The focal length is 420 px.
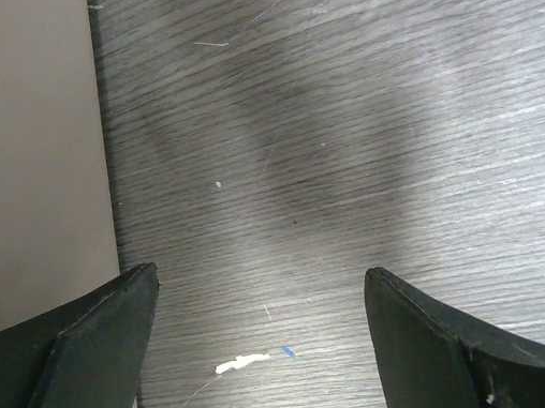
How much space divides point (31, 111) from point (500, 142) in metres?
0.155

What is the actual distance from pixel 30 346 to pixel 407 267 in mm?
136

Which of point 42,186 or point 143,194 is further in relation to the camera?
point 143,194

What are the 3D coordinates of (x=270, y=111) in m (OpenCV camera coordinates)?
(-0.001, -0.034, 0.158)

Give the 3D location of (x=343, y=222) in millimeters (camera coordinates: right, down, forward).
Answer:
(28, 7, 167)

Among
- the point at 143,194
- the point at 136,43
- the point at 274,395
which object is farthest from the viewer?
the point at 274,395

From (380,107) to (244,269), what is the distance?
8.7cm

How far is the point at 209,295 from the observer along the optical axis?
19.3 cm

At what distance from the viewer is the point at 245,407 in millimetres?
213

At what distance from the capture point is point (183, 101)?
0.535 feet

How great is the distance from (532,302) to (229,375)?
0.459 ft

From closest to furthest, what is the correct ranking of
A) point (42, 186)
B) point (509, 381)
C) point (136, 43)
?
1. point (509, 381)
2. point (42, 186)
3. point (136, 43)

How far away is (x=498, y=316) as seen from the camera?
168 mm

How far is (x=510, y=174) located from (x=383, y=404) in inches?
4.69

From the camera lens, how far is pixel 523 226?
15.4 cm

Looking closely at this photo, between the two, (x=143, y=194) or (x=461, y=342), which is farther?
(x=143, y=194)

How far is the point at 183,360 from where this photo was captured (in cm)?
21.0

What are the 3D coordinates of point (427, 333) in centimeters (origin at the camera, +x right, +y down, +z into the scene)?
(3.4, 2.9, 9.2)

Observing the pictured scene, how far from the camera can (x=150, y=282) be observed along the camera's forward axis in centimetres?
14.3

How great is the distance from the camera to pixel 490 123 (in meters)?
0.145

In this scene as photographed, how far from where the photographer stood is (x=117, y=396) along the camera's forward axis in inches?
4.30

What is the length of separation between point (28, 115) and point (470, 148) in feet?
0.482

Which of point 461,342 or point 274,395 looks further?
point 274,395
